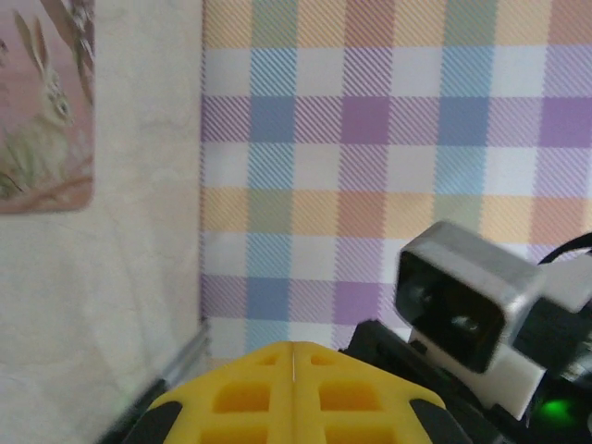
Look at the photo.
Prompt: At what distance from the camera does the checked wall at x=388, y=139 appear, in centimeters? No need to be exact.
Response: 67

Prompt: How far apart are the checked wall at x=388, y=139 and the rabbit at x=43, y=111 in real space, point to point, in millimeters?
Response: 588

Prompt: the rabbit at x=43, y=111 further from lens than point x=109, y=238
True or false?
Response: false

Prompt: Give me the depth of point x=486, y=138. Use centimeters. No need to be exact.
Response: 66

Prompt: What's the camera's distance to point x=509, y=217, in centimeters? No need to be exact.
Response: 66

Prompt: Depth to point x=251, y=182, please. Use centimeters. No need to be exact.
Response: 71

